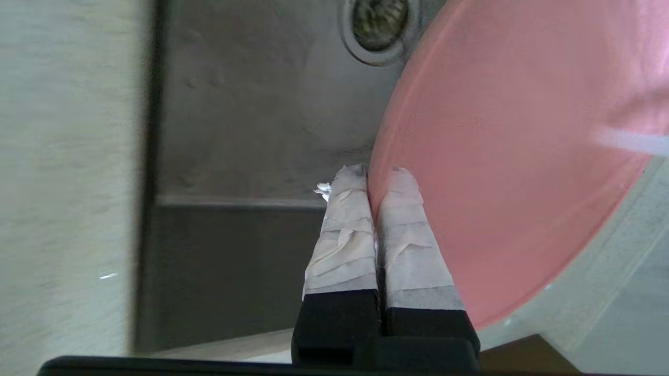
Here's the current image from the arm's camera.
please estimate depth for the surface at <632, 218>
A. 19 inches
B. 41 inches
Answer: A. 19 inches
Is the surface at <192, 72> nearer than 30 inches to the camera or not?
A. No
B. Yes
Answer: B. Yes
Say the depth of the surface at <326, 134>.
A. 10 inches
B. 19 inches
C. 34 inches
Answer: B. 19 inches
